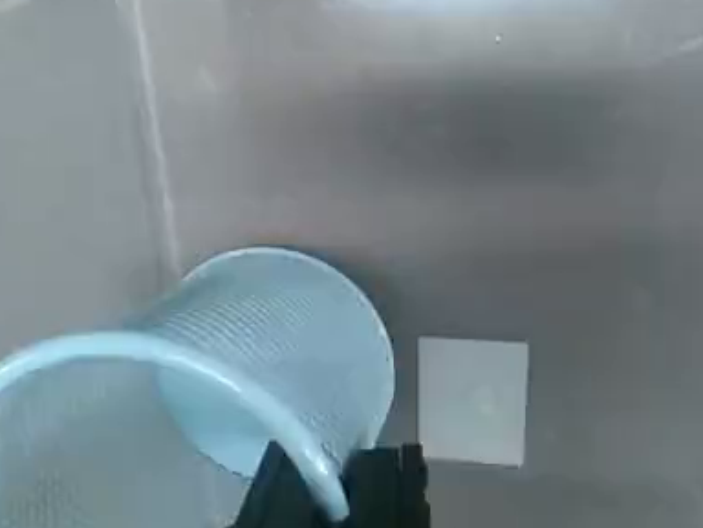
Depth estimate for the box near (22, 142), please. 19.0 cm.
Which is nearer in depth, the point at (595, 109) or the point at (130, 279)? The point at (595, 109).
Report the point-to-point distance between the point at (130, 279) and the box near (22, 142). 6.1 cm.
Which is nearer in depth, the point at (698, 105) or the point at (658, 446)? The point at (698, 105).
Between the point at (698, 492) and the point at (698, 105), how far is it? 12.6 cm.
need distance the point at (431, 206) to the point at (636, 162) 6.2 cm.
